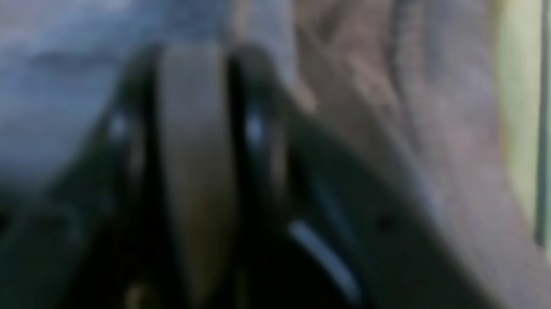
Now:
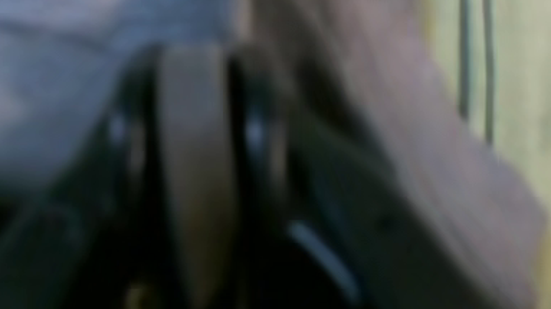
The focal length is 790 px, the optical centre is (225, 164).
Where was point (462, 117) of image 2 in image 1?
[538, 246]
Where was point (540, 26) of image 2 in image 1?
out of view
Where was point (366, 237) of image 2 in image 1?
on the gripper
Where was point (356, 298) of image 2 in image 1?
on the gripper
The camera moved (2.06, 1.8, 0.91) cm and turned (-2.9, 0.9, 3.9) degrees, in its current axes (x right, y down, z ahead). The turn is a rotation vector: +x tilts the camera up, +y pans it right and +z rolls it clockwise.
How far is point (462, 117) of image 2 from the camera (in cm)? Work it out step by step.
Match in image 1: (538, 246)
Lens distortion: small
Without the rotation = (538, 246) rotated by (2.9, -0.9, -3.9) degrees = (526, 185)
Disparity in y = 185 - 117 = 68 px
Pixels from centre = 185 - 164 = 21 px
Depth = (focal length * move down - pixels from centre * move ahead) / disparity = (790 * 1.8 - 21 * 0.91) / 68 = (1422 - 19.11) / 68 = 1402.89 / 68 = 20.6 cm
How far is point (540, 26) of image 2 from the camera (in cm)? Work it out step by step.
Match in image 1: out of view, so can't triangulate
Depth ~ 21.4 cm
